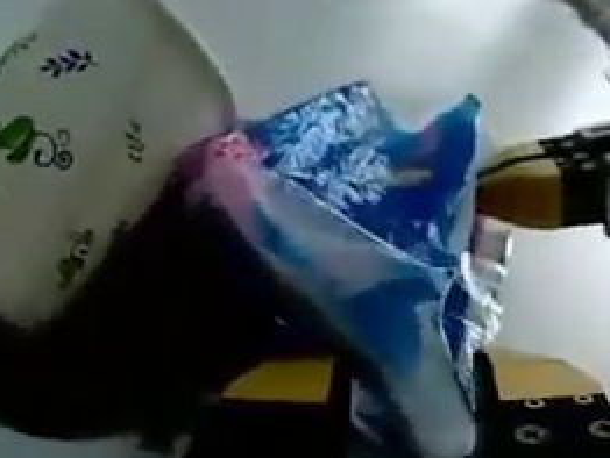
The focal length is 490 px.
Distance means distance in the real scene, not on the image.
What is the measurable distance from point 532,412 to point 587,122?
22.30 inches

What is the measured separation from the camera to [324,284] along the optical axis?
0.11 m

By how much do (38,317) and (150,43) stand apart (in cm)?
7.2

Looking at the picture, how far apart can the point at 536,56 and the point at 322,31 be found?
0.41 m

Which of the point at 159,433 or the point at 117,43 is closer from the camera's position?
the point at 117,43

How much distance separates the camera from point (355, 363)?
0.12 meters

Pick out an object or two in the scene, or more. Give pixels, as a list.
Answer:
- blue plastic tissue packet (362, 212)

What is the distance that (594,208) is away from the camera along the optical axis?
0.610ft

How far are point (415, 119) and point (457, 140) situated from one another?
0.16 meters

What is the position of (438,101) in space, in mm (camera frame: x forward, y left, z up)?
(364, -103, 99)

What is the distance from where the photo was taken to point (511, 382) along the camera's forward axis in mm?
89

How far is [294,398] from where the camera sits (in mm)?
94

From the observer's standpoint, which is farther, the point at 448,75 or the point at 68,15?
the point at 448,75

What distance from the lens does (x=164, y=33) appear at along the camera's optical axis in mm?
107

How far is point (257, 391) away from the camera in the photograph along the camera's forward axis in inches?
3.85

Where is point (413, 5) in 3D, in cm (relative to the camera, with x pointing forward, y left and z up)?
(49.8, -11.6, 24.7)

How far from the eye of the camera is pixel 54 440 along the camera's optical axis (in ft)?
0.40

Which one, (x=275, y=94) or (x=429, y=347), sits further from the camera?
(x=275, y=94)
